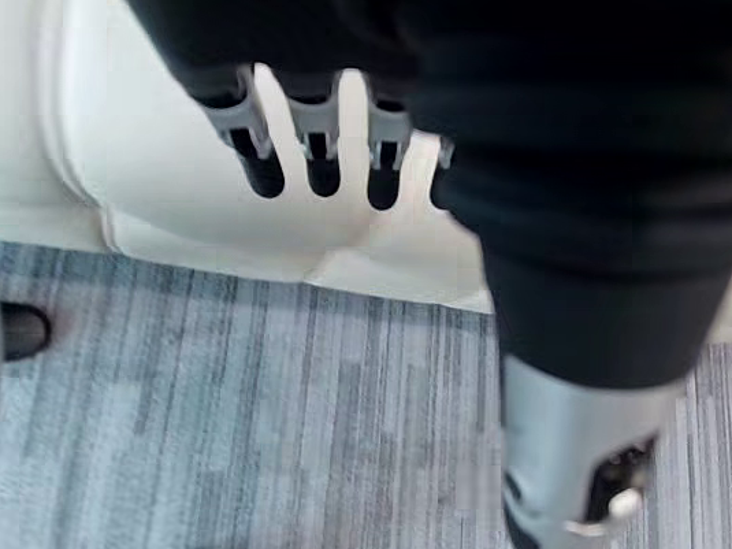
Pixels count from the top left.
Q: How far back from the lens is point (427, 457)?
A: Roughly 66.3 cm
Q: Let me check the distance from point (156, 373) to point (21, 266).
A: Roughly 20.7 cm
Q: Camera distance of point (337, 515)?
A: Roughly 59.8 cm
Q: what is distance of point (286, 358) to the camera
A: Roughly 61.1 cm
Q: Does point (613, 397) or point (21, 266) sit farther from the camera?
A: Point (21, 266)
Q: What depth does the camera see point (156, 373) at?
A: Roughly 55.2 cm
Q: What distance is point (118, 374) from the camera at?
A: Roughly 53.9 cm
